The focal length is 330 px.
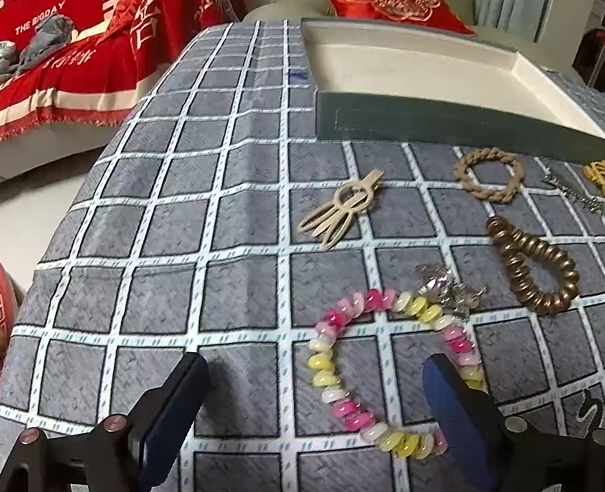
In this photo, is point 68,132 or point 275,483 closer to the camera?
point 275,483

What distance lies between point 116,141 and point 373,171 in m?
0.184

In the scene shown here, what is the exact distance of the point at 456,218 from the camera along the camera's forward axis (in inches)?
6.40

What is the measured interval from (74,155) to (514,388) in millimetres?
1543

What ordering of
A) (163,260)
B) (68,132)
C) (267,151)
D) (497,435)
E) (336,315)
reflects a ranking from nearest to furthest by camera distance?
(497,435)
(336,315)
(163,260)
(267,151)
(68,132)

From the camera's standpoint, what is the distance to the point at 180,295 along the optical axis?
0.138 m

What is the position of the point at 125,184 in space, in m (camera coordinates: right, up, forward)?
(-0.110, 0.040, 0.181)

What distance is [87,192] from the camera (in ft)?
0.578

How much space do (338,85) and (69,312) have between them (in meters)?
0.247

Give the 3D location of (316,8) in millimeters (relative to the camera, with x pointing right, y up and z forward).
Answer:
(37, 787, 876)

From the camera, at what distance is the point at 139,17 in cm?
60.9

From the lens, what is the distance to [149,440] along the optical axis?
0.064 metres

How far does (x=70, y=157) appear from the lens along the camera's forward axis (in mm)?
1113

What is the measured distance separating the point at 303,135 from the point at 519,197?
147mm

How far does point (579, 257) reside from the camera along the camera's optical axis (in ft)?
0.483

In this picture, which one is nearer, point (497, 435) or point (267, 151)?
point (497, 435)

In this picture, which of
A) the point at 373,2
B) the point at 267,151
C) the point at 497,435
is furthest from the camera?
the point at 373,2

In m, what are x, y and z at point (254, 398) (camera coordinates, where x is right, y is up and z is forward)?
(-0.018, -0.055, 0.110)

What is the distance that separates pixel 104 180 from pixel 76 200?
0.078 ft

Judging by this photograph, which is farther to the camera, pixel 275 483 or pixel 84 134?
pixel 84 134

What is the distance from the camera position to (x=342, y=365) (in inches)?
4.63

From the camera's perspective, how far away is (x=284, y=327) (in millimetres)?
128

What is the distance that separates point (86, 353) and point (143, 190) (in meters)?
0.101
